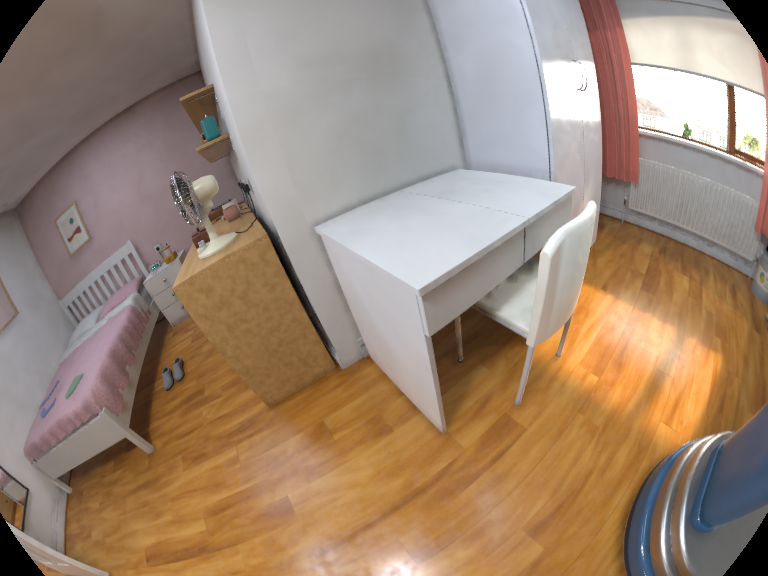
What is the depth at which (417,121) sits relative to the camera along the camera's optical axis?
3.413 feet

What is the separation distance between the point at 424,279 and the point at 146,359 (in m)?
2.934

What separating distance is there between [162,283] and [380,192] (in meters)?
2.451

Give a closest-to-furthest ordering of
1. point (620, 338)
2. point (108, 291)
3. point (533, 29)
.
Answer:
point (533, 29) → point (620, 338) → point (108, 291)

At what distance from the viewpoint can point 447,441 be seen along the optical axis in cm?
91.5

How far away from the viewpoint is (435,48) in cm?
91.1

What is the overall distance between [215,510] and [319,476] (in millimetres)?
586

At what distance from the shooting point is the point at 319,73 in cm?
74.9

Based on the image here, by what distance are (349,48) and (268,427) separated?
1743 mm

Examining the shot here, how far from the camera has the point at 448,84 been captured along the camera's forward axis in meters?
1.032

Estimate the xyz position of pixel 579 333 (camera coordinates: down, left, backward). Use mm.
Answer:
(235, -1009, -1115)

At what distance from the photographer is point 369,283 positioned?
77.4cm

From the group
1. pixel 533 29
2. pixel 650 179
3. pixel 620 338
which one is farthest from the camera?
pixel 650 179

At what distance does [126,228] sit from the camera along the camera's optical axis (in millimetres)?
1939

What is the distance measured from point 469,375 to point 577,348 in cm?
57.3

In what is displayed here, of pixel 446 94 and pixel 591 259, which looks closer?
pixel 446 94

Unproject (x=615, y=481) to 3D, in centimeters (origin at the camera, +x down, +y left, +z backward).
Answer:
(70.0, -83.8, -52.1)

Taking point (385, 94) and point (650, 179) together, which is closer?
point (385, 94)

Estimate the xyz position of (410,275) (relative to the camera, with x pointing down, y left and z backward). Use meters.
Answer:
(-0.026, -0.055, -0.551)

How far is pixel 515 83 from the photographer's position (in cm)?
77.8

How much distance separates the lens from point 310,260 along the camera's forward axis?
1043mm

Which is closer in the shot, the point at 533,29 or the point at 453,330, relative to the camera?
the point at 533,29

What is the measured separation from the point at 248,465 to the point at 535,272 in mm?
1513
